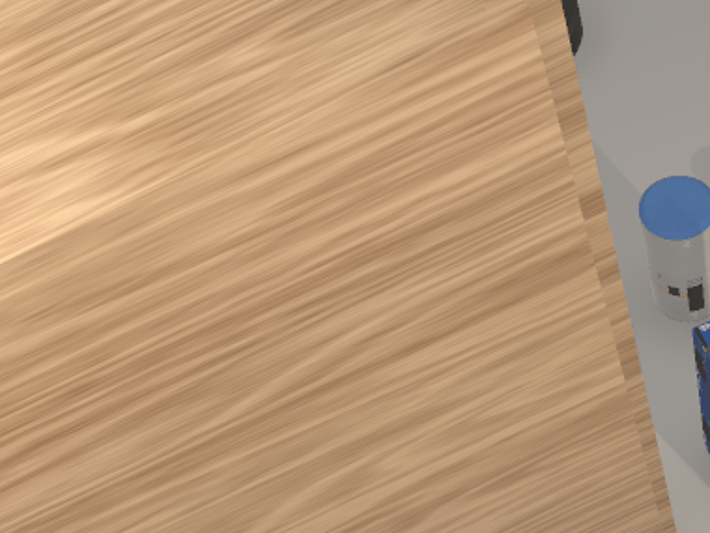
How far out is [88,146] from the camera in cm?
26.4

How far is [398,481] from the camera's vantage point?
428 mm

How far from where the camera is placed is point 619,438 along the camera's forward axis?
469mm

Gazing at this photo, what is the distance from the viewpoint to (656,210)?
2.266 ft

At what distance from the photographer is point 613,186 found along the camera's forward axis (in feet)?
2.850
